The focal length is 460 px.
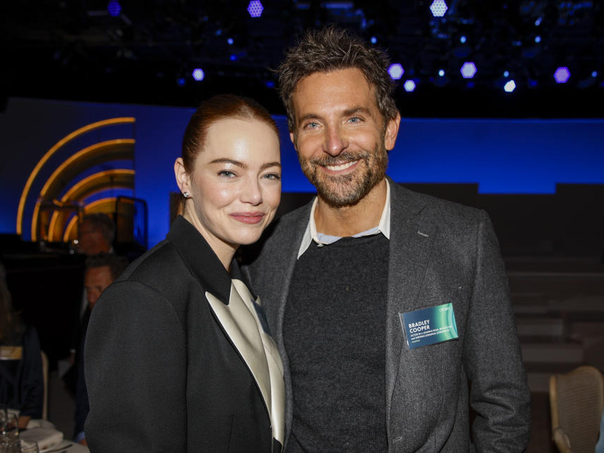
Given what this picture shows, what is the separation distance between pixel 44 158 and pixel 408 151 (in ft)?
23.3

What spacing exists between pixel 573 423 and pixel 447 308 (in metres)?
1.90

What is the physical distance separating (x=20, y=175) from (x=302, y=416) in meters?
9.57

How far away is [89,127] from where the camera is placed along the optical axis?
858cm

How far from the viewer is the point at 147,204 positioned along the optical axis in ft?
23.8

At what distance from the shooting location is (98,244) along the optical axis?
421cm

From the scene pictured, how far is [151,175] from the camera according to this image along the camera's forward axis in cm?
725

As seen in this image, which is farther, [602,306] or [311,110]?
[602,306]

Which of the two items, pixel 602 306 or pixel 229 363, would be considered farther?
pixel 602 306

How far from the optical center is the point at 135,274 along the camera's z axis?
3.60ft

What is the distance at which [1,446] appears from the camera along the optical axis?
1.93 meters

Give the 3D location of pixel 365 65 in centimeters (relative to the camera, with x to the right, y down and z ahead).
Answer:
(22, -56, 162)

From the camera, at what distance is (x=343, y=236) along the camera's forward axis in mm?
1652

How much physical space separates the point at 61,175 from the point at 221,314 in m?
10.1

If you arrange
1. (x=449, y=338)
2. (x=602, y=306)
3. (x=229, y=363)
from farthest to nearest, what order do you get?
(x=602, y=306), (x=449, y=338), (x=229, y=363)

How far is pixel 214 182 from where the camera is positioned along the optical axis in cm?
125

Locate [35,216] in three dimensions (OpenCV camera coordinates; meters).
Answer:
(-5.61, -0.20, 9.67)

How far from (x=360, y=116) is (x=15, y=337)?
8.93ft

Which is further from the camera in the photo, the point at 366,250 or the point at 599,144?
the point at 599,144

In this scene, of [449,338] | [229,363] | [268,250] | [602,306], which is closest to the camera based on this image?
[229,363]

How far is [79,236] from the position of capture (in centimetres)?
435

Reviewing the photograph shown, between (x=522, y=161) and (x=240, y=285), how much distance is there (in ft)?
22.3

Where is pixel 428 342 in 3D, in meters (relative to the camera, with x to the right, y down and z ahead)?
(0.38, 0.35, 1.41)
